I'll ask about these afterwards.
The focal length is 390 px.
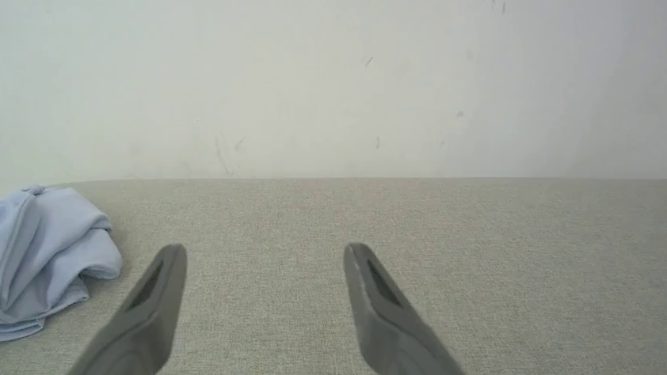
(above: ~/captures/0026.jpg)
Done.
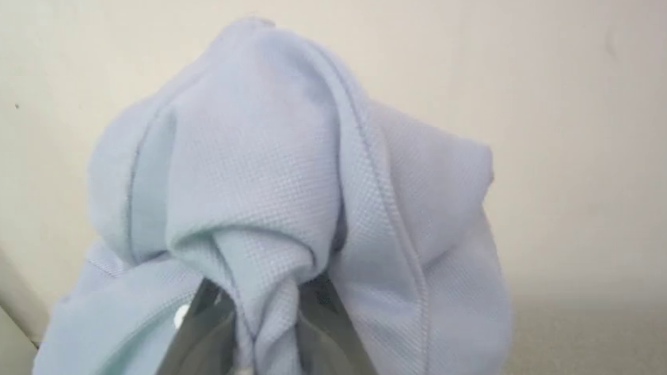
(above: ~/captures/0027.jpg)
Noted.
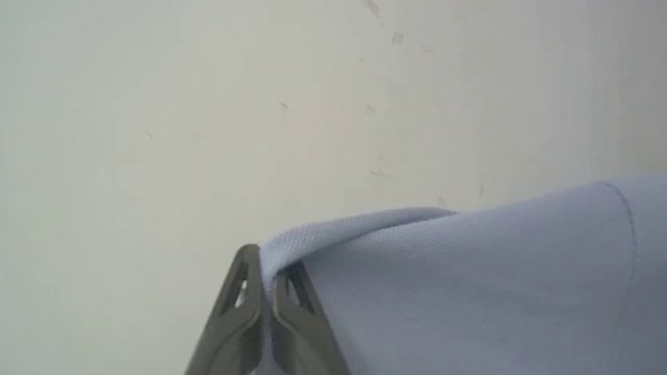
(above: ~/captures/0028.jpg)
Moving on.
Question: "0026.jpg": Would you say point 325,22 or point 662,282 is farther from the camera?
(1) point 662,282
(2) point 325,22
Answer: (2)

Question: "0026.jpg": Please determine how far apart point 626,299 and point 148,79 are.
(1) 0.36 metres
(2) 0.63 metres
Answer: (2)

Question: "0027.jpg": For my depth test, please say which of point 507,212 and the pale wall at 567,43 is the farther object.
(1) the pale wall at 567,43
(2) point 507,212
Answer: (2)

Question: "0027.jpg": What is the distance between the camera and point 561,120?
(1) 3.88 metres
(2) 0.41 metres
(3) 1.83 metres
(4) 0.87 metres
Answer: (2)

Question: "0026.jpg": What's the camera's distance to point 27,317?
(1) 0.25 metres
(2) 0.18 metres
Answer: (1)

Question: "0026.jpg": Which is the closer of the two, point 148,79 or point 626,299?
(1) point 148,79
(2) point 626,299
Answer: (2)

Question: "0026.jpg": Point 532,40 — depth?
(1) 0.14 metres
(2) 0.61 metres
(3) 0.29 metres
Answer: (2)

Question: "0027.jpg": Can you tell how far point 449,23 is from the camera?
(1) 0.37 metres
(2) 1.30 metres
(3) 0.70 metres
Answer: (1)

